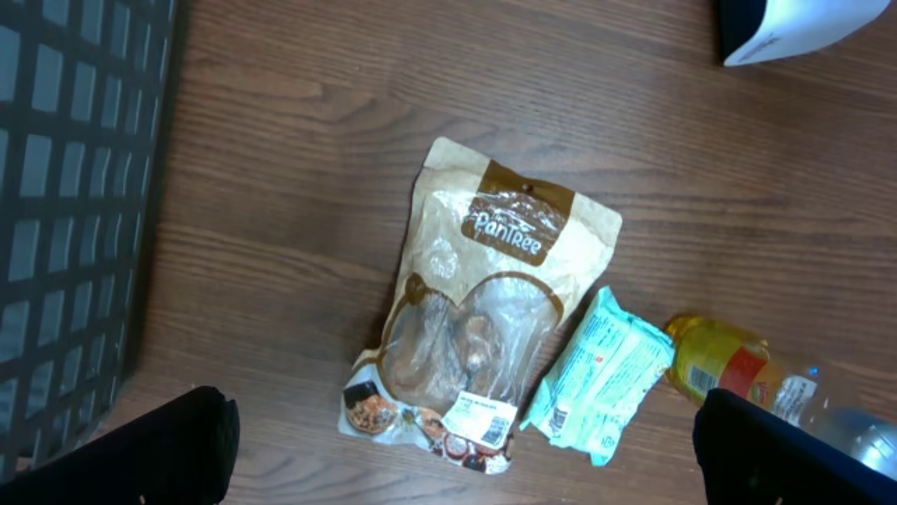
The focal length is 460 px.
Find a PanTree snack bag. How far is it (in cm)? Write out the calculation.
Pixel: (512, 239)
Edges: (419, 447), (530, 180)
Span in the image = sqrt((530 - 419)^2 + (447 - 180)^2) = 289 px
Physical span ≈ 21.3 cm
Depth = focal length * physical span / span in the image = 460 * 21.3 / 289 = 33.9 cm
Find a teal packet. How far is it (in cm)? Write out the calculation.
Pixel: (618, 355)
Edges: (559, 445), (640, 319)
Span in the image = sqrt((640 - 559)^2 + (445 - 319)^2) = 150 px
Physical span ≈ 11.5 cm
Depth = focal length * physical span / span in the image = 460 * 11.5 / 150 = 35.3 cm
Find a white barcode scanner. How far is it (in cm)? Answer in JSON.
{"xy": [771, 28], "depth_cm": 29.4}
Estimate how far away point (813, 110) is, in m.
0.36
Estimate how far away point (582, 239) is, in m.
0.34
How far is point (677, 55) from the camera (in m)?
0.35
